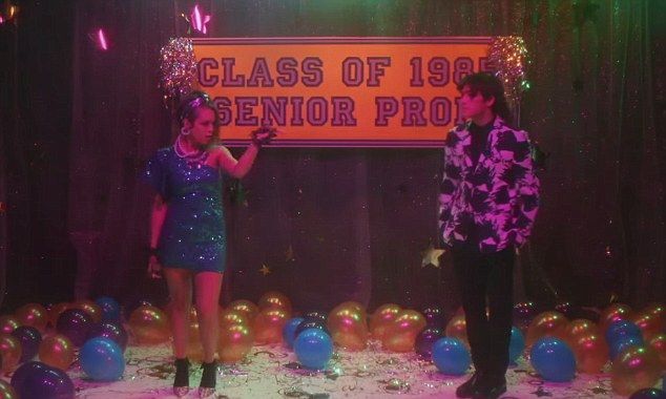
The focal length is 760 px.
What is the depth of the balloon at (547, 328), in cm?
464.1
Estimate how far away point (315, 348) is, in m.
4.266
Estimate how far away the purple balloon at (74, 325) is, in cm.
464.8
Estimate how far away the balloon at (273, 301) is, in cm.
525.0
